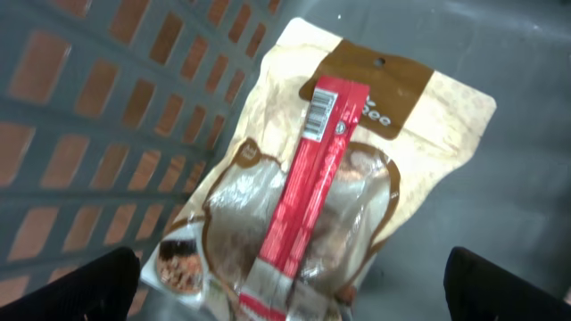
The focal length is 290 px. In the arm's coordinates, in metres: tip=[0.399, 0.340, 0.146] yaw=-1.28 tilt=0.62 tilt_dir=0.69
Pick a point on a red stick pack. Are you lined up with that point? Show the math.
Red stick pack: at (308, 196)
Where the gripper would land, going straight down: (323, 231)
Error right in the picture ≈ -0.008 m
Error up in the picture ≈ 0.021 m
Picture right, in the arm's axes = (cos(yaw), sin(yaw)) = (cos(-1.28), sin(-1.28)) = (0.287, -0.958)
Picture up, in the arm's axes = (-sin(yaw), cos(yaw)) = (0.958, 0.287)
Move = error right × picture right + error up × picture up = -0.008 × (0.287, -0.958) + 0.021 × (0.958, 0.287) = (0.018, 0.014) m
New position = tip + move = (0.399, 0.340) + (0.018, 0.014) = (0.417, 0.354) m
Distance to move = √(0.018² + 0.014²) = 0.023 m
Lined up (within 0.02 m)? 0.023 ≥ 0.02, so no
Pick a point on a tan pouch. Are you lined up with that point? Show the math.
Tan pouch: at (242, 205)
Where the gripper would land, going straight down: (323, 231)
Error right in the picture ≈ -0.059 m
Error up in the picture ≈ 0.015 m
Picture right, in the arm's axes = (cos(yaw), sin(yaw)) = (cos(-1.28), sin(-1.28)) = (0.287, -0.958)
Picture up, in the arm's axes = (-sin(yaw), cos(yaw)) = (0.958, 0.287)
Move = error right × picture right + error up × picture up = -0.059 × (0.287, -0.958) + 0.015 × (0.958, 0.287) = (-0.003, 0.061) m
New position = tip + move = (0.399, 0.340) + (-0.003, 0.061) = (0.396, 0.401) m
Distance to move = √((-0.003)² + 0.061²) = 0.061 m
Lined up (within 0.02 m)? 0.061 ≥ 0.02, so no
